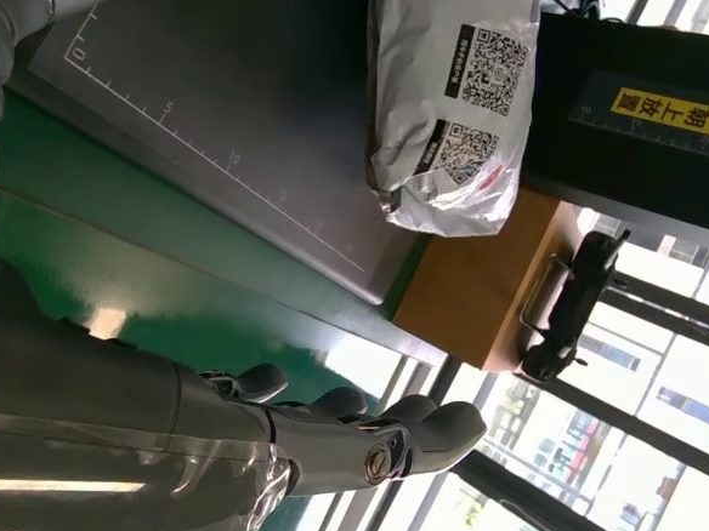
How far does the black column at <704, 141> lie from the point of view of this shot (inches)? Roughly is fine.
16
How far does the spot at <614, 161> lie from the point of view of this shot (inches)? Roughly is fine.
16
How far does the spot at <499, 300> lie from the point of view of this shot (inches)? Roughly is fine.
22
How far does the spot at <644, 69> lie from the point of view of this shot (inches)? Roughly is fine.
16
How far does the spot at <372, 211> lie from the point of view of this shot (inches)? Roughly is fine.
17
